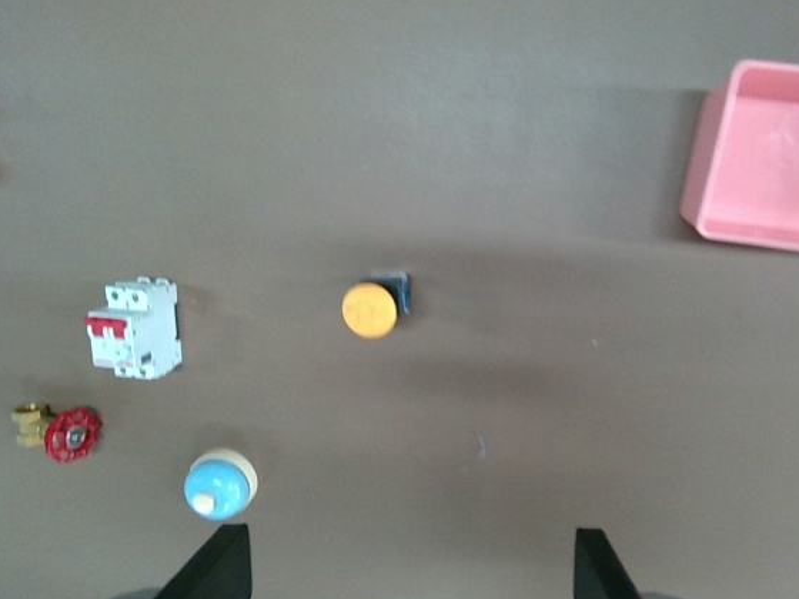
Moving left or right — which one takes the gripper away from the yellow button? right
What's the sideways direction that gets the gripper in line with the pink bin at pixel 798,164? right
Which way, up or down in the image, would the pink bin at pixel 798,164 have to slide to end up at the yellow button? down
